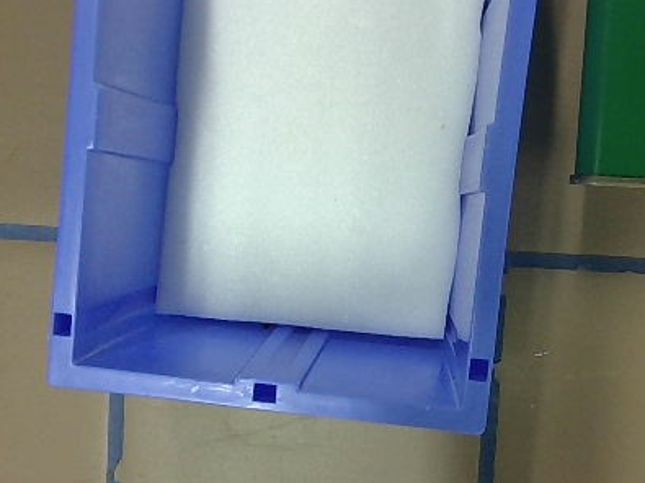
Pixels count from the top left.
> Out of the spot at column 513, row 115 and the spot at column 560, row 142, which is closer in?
the spot at column 513, row 115
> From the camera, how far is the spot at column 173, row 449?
about 49.2 centimeters
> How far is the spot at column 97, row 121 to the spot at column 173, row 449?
about 23.6 centimeters
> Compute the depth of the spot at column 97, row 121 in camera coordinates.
about 34.9 centimeters
